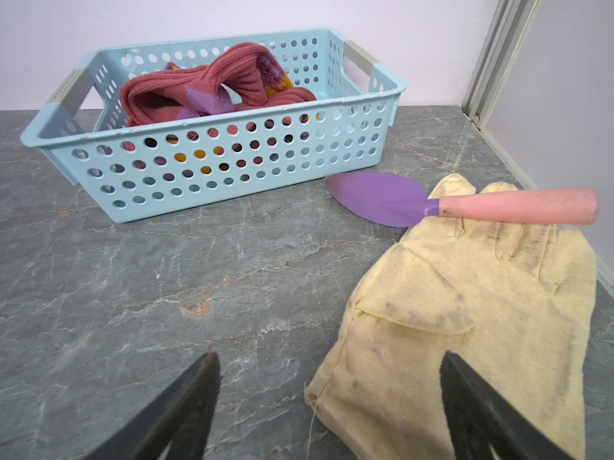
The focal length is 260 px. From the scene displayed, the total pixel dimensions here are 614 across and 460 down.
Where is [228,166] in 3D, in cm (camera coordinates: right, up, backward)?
(-6.8, 5.3, -23.3)

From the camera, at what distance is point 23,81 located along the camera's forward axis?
397 mm

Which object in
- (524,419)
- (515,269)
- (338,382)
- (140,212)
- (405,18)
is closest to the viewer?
(524,419)

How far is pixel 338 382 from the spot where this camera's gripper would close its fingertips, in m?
0.065

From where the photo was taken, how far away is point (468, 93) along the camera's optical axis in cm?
39.3

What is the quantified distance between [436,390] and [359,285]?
0.234ft

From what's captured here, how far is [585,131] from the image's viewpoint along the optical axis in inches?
9.78

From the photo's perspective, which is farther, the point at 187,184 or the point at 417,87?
the point at 417,87

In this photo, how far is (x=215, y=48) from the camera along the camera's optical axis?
12.62 inches

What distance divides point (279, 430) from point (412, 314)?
10.1 cm

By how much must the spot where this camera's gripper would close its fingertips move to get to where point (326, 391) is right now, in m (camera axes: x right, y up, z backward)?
(0.004, -0.038, -0.053)

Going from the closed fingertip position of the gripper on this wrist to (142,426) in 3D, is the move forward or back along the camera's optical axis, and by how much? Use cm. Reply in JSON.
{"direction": "back", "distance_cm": 2.7}

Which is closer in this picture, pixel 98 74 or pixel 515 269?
pixel 515 269

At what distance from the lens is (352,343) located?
0.530ft

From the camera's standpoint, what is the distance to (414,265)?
0.618 ft

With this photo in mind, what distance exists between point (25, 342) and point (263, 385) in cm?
16.3

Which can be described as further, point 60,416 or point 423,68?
point 423,68

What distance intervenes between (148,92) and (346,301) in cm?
22.6

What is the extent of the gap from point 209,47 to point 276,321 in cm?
31.4

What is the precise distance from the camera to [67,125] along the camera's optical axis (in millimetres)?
212

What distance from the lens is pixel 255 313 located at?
7.39 inches

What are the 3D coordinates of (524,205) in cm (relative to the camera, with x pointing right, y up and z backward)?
(15.8, 1.7, -17.5)

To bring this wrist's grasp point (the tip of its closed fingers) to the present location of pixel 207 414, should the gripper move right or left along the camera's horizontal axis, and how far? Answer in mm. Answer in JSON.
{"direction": "left", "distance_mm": 43}

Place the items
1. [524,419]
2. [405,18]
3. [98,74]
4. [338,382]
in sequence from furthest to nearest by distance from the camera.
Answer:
[405,18] → [98,74] → [338,382] → [524,419]

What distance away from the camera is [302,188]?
10.57 inches

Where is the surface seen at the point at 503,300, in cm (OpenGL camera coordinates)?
(13.4, -4.5, -16.6)

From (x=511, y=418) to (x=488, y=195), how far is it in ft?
0.564
